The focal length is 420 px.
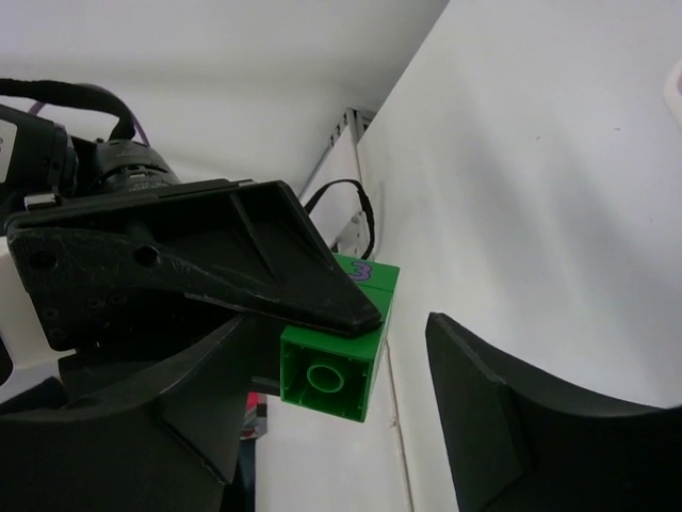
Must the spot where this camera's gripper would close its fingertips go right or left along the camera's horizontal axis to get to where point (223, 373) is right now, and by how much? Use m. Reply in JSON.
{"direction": "left", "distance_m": 0.029}

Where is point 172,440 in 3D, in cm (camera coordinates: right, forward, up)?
(-3.2, 7.6, -3.2)

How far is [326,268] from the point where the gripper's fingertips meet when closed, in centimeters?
2.2

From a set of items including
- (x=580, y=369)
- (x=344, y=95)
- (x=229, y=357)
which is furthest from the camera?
(x=344, y=95)

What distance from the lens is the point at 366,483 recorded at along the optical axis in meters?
0.543

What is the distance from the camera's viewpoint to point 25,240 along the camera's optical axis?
0.133 meters

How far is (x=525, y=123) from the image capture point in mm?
396

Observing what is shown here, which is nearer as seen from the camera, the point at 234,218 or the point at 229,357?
the point at 229,357

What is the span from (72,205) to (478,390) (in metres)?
0.149

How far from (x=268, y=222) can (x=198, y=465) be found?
4.34 inches

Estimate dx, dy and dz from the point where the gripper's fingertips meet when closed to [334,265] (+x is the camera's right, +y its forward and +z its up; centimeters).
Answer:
(-0.3, 0.8, 2.0)

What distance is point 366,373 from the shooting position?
0.140m

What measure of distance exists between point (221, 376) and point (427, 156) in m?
0.483

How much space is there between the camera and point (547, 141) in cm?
37.0

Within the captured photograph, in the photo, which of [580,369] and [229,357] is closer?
[229,357]

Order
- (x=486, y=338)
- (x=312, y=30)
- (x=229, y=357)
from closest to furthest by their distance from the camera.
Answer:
(x=229, y=357)
(x=486, y=338)
(x=312, y=30)

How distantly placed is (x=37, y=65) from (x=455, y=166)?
0.685m

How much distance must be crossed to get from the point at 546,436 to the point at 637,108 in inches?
12.92

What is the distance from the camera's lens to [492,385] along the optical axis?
8.5 cm

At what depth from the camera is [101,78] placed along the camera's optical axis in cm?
69.9

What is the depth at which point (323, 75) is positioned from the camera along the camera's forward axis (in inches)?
28.64

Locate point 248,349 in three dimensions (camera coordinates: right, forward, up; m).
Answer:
(-0.032, 0.135, -0.028)

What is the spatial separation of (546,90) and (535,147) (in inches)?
2.10

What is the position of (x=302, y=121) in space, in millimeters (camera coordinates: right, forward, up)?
(-91, 813, 272)

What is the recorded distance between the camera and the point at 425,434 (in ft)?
1.501

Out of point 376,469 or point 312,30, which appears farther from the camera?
point 312,30

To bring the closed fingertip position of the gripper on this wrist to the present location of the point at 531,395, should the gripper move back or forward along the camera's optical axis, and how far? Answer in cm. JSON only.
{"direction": "back", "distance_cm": 7.4}
